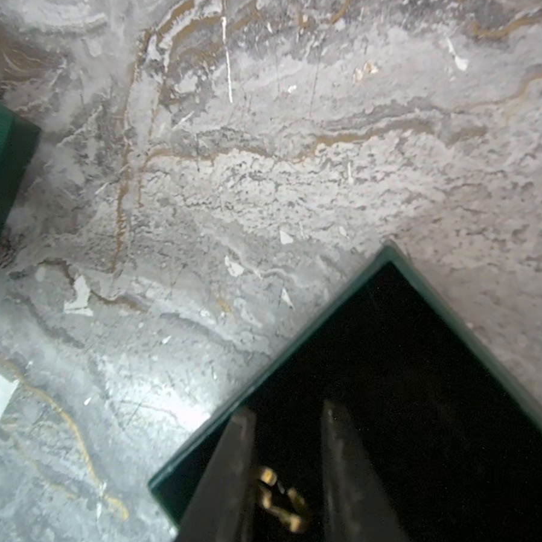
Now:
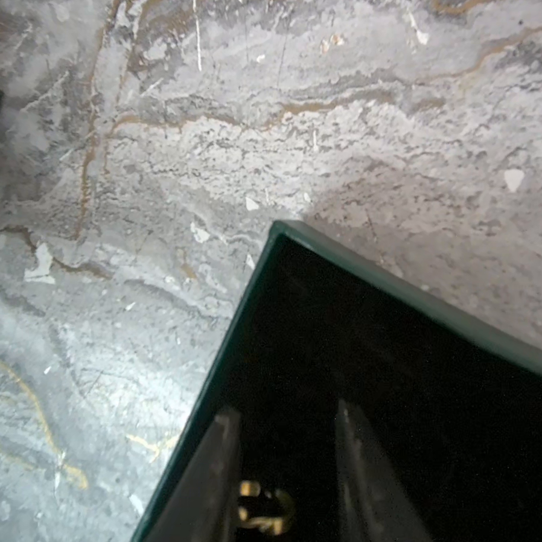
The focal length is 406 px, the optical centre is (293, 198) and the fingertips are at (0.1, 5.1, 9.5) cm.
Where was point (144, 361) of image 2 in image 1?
[181, 395]
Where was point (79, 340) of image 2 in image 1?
[117, 372]
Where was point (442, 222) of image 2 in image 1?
[486, 257]
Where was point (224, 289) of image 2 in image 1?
[260, 323]
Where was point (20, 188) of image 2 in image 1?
[58, 221]
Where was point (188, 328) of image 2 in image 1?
[224, 363]
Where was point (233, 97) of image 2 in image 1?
[265, 129]
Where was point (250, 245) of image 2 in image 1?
[284, 279]
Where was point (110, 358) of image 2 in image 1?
[147, 391]
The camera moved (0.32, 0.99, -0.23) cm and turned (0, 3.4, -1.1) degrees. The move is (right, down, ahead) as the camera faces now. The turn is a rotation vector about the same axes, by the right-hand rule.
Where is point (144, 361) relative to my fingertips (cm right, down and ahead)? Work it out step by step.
In image 1: (181, 395)
Lens distortion: small
Corrected for the turn = (181, 395) rotated by (0, -3.4, 1.1) degrees = (151, 396)
Disparity in y = 396 - 361 = 35 px
Pixels from centre = 396 - 198 = 198 px
Depth = (focal length * move down - pixels from centre * move ahead) / disparity = (406 * 0.99 - 198 * (-0.23)) / 35 = (401.94 - (-45.54)) / 35 = 447.48 / 35 = 12.8 cm
Right of the camera ~ -4.7 cm
Down from the camera ~ 4.8 cm
Offset = (right, down, depth) - fingertips = (-4.7, 4.8, 12.8) - (0.1, 5.1, 9.5) = (-4.8, -0.3, 3.3) cm
Is that point where the fingertips would close? no
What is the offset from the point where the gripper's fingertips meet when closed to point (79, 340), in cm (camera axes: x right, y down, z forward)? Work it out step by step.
In image 1: (117, 372)
Lens distortion: small
Corrected for the turn = (117, 372) rotated by (0, -3.4, 1.1) degrees = (84, 373)
Disparity in y = 373 - 340 = 33 px
Pixels from centre = 373 - 198 = 175 px
Depth = (focal length * move down - pixels from centre * move ahead) / disparity = (406 * 0.99 - 175 * (-0.23)) / 33 = (401.94 - (-40.25)) / 33 = 442.19 / 33 = 13.4 cm
Right of the camera ~ -7.1 cm
Down from the camera ~ 4.4 cm
Offset = (right, down, depth) - fingertips = (-7.1, 4.4, 13.4) - (0.1, 5.1, 9.5) = (-7.2, -0.7, 3.9) cm
Is that point where the fingertips would close? no
